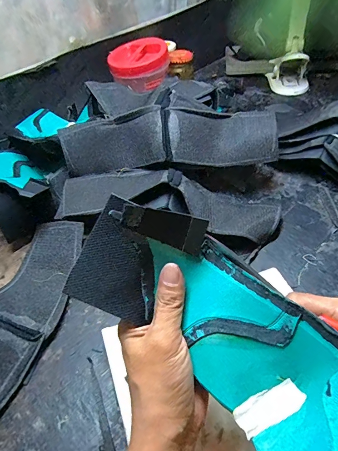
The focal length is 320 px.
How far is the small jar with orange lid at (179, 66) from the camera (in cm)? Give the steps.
Edges: (181, 49), (181, 79)
True span ≈ 6.5 cm
Apparent span = 79 - 49 = 30 px
Depth = focal length * true span / apparent span = 320 * 6.5 / 30 = 69.3 cm
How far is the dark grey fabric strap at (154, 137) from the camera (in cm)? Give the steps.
Edges: (60, 144), (277, 131)
True span ≈ 32.5 cm
Apparent span = sqrt((277 - 60)^2 + (144 - 131)^2) = 217 px
Depth = focal length * true span / apparent span = 320 * 32.5 / 217 = 47.9 cm
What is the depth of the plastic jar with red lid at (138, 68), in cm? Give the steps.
Edges: (106, 61), (169, 61)
True span ≈ 12.8 cm
Apparent span = 169 - 106 = 63 px
Depth = focal length * true span / apparent span = 320 * 12.8 / 63 = 65.0 cm
